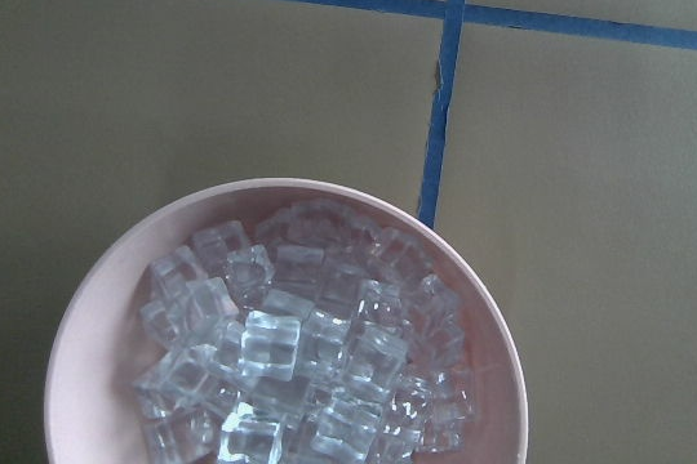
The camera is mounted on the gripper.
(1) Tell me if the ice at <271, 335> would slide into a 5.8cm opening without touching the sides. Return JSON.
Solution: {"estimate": true}
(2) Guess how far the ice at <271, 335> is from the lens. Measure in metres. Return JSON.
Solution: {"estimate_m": 0.264}
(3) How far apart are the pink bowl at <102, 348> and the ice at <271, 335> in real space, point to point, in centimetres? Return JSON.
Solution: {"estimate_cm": 8.3}
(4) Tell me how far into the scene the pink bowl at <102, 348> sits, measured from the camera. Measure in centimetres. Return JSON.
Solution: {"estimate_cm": 27.6}
